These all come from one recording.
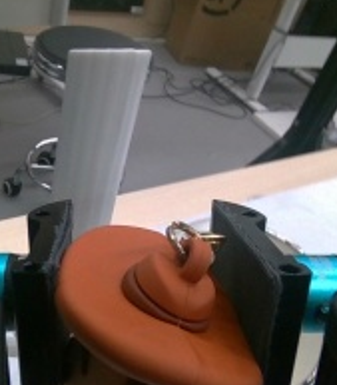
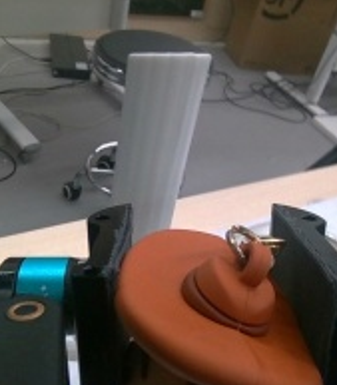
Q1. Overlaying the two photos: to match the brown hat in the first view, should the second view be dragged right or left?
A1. Left

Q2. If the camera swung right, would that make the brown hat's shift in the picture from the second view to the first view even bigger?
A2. Yes

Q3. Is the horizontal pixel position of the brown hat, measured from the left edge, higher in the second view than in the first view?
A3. Yes

